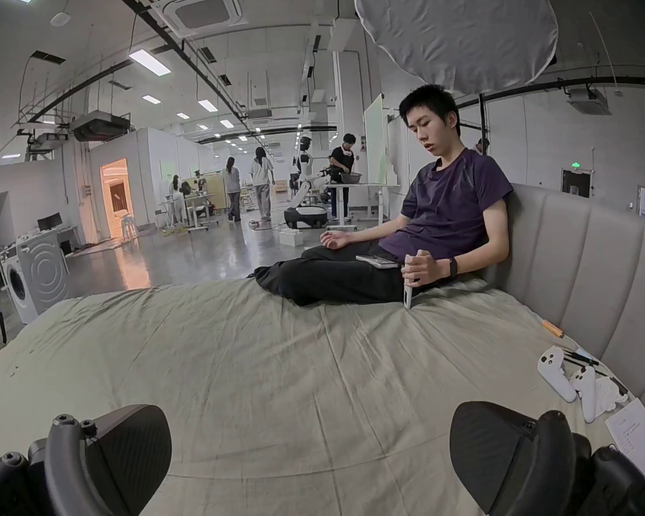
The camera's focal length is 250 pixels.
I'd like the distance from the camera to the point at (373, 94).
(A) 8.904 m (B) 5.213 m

(B)

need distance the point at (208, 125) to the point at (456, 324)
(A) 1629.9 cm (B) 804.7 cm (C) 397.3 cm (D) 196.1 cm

(B)

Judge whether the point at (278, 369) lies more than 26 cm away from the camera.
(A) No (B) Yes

(B)

